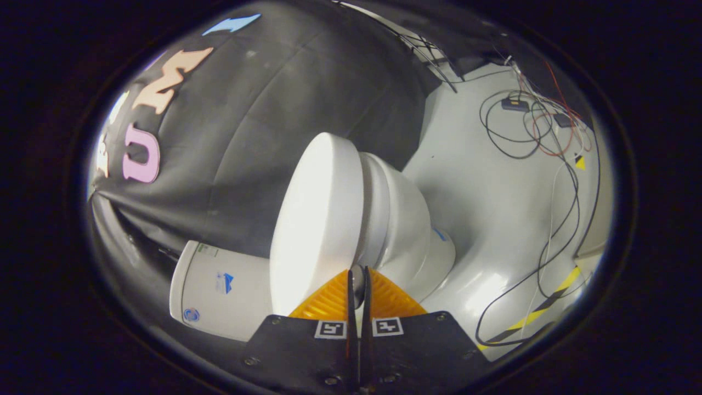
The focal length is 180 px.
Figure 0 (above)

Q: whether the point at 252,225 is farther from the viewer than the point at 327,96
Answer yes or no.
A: yes
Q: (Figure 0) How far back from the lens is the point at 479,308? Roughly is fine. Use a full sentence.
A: The distance from the camera to the point at 479,308 is 26 centimetres.
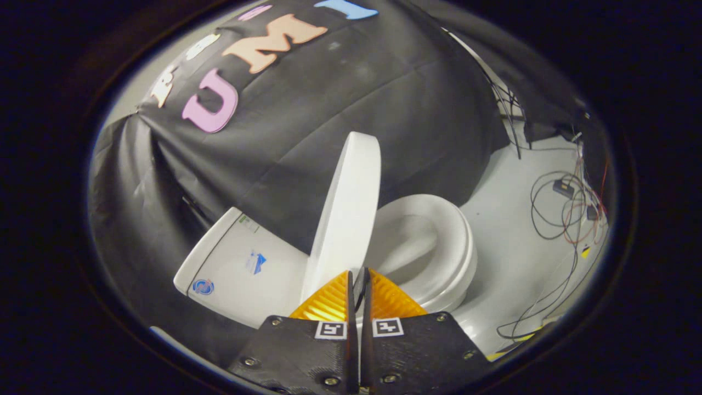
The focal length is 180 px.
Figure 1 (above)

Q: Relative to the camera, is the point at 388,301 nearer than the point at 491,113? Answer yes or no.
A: yes
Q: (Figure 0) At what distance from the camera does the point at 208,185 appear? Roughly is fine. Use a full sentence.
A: The point at 208,185 appears at a camera distance of 57 centimetres.
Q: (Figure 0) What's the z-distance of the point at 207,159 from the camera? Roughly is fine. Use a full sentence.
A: Seen from the camera, the point at 207,159 lies at a depth of 51 centimetres.
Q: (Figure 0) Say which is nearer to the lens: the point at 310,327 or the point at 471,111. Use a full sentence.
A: Between the point at 471,111 and the point at 310,327, the nearer to the camera turns out to be the point at 310,327.
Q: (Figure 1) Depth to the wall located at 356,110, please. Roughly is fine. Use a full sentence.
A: The distance from the camera to the wall located at 356,110 is 58 centimetres.
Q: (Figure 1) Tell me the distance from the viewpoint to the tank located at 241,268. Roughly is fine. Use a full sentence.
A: The depth at the tank located at 241,268 is 36 centimetres.
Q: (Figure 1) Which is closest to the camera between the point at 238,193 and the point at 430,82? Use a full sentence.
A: Looking at the point at 238,193 and the point at 430,82, the camera sits closer to the point at 430,82.
